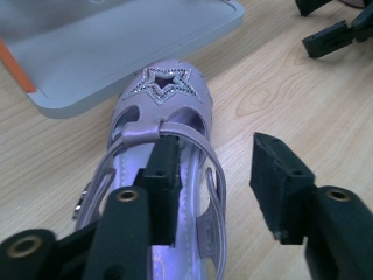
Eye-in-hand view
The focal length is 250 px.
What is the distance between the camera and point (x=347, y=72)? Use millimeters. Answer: 254 millimeters
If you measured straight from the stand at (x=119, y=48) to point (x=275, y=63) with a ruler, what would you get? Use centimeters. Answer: 15.4 centimeters
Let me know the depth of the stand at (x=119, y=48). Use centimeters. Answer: 23.7 centimeters
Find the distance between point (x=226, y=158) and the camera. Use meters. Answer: 0.187 meters
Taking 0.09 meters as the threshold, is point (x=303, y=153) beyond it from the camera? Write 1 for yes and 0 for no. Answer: 1
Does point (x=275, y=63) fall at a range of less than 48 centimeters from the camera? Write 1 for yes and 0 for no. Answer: 1
